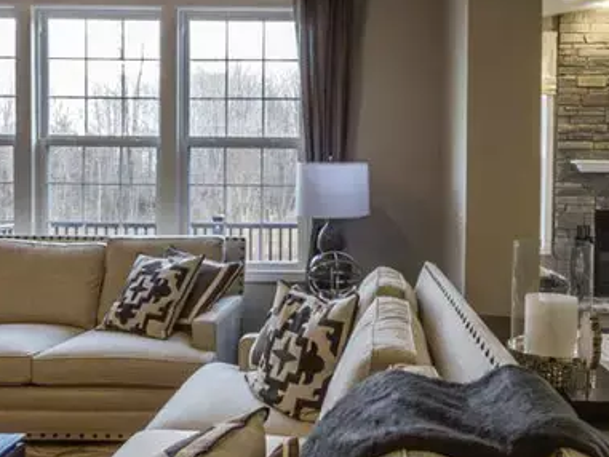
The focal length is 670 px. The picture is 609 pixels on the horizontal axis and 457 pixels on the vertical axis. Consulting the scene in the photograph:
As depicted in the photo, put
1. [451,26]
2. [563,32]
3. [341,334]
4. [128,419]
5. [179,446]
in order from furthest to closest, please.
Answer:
[563,32] → [451,26] → [128,419] → [341,334] → [179,446]

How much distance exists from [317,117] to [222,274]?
50.1 inches

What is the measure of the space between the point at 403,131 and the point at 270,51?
1.02 m

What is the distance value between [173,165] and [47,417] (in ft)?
6.14

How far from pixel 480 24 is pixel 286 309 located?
68.8 inches

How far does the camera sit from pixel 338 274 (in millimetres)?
3902

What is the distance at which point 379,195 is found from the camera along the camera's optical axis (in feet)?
14.1

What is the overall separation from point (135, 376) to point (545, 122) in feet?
13.6

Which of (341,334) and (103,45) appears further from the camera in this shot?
(103,45)

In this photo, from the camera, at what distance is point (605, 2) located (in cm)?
539

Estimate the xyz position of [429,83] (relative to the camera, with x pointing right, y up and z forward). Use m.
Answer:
(0.81, 0.93, 4.19)

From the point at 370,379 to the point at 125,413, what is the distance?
2.01 meters

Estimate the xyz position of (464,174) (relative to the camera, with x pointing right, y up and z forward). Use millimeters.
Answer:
(821, 274, 3333)

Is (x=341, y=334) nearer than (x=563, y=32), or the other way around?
(x=341, y=334)

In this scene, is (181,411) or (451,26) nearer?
(181,411)

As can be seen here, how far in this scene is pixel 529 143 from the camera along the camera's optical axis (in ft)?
10.6

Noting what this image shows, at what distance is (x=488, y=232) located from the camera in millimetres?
3267

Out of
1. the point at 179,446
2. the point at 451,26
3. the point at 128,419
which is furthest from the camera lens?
the point at 451,26

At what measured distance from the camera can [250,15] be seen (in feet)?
14.4

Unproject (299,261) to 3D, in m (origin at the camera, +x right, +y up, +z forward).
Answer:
(-0.01, -0.21, 4.44)

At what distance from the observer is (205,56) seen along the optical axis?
14.6 feet

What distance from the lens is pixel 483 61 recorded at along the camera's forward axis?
3.19 metres

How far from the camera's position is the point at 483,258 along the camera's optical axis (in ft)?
10.7
